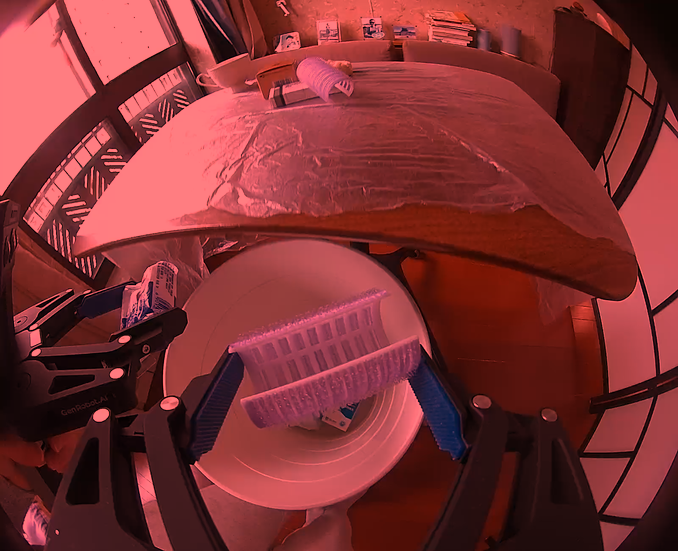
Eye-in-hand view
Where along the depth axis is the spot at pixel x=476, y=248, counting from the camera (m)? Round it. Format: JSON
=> {"answer_m": 0.13}
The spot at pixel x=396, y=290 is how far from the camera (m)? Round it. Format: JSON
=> {"answer_m": 0.24}
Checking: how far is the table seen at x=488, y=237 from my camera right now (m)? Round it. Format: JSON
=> {"answer_m": 0.13}
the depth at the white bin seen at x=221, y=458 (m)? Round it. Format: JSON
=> {"answer_m": 0.21}
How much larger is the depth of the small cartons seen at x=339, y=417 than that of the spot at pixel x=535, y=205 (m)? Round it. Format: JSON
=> {"answer_m": 0.25}
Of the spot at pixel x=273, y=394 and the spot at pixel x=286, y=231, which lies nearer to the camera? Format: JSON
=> {"answer": "spot at pixel x=273, y=394"}
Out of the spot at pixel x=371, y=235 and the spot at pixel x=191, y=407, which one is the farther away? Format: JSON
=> {"answer": "spot at pixel x=371, y=235"}
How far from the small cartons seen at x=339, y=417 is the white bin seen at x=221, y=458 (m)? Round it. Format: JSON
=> {"answer_m": 0.22}
